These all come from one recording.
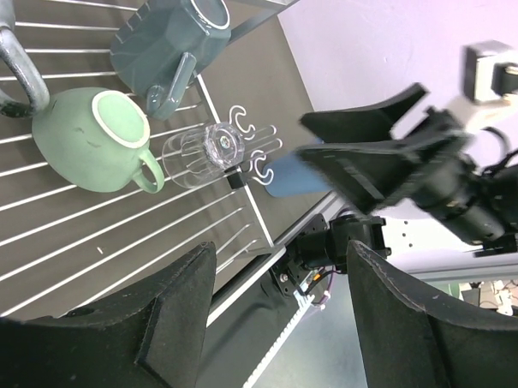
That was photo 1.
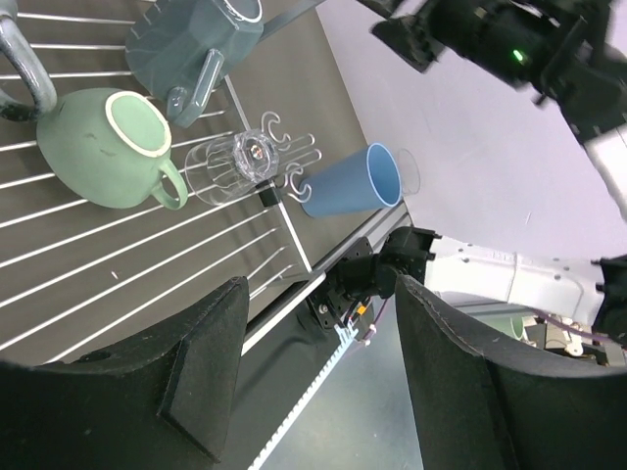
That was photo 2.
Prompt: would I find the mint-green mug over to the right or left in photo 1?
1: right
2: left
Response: 2

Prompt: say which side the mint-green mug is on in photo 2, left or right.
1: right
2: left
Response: 2

